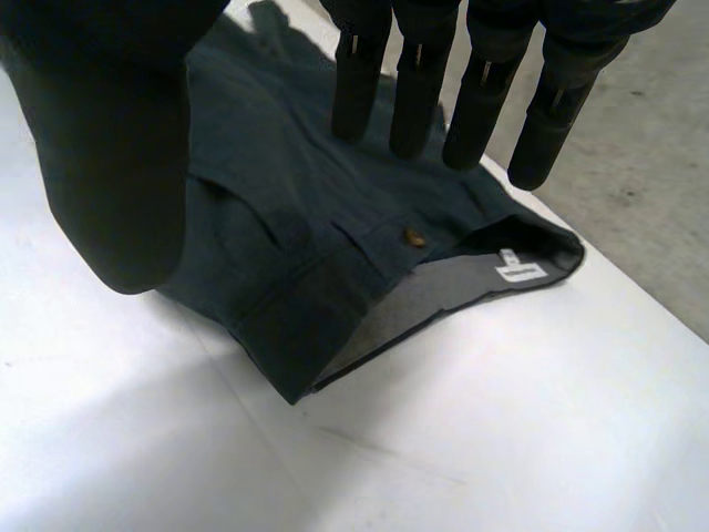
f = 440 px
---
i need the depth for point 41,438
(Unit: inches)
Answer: 5.8in
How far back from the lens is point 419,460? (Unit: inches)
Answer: 8.1in
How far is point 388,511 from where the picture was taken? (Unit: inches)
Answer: 7.2in
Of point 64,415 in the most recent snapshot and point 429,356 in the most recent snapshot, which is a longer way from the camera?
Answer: Point 429,356 in the most recent snapshot
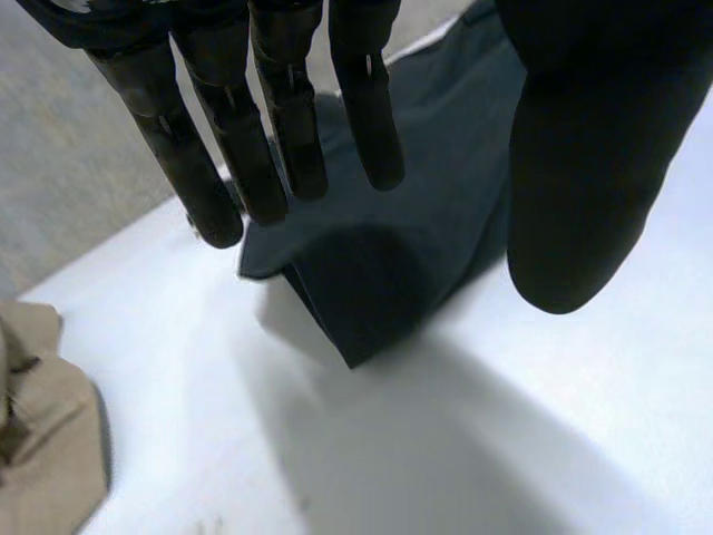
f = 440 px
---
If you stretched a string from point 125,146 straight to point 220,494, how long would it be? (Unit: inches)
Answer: 22.5in
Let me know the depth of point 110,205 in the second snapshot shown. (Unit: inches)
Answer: 24.9in
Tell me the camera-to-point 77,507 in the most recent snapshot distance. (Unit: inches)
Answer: 8.5in
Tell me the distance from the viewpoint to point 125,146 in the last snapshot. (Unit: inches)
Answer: 24.2in
